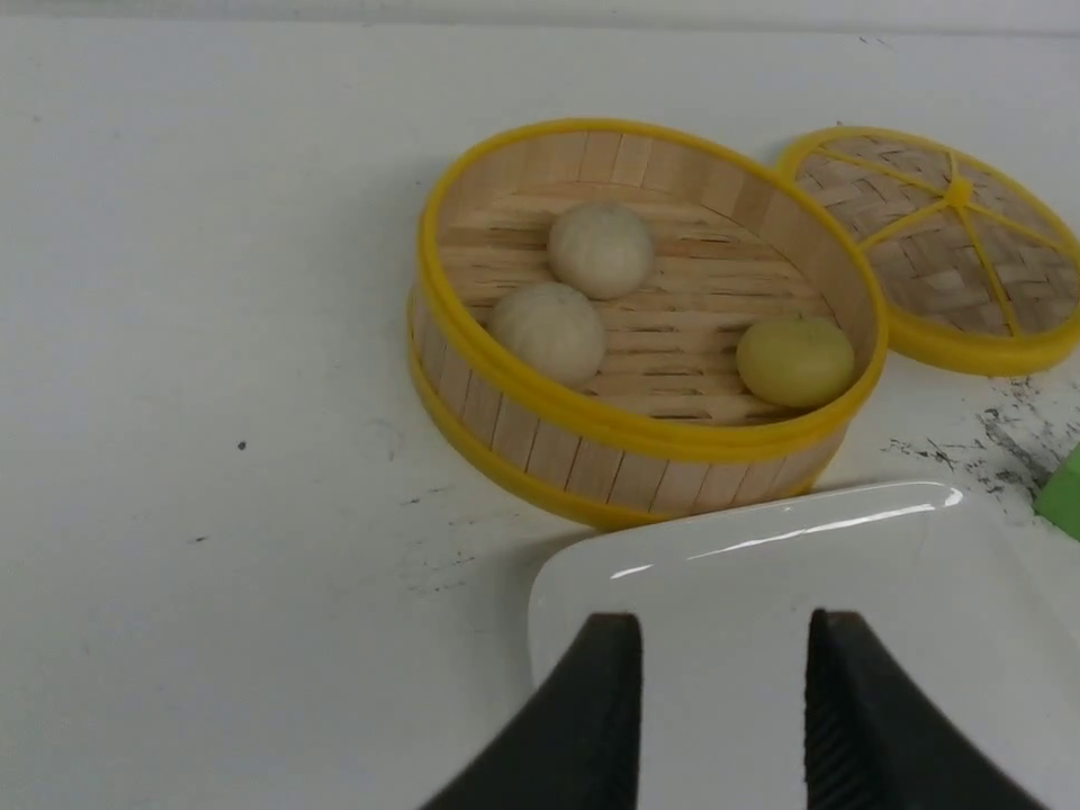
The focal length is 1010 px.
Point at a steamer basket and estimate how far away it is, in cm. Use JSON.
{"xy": [659, 446], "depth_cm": 41.0}
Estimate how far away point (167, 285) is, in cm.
46.9
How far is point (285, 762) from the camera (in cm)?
34.2
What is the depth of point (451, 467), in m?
0.44
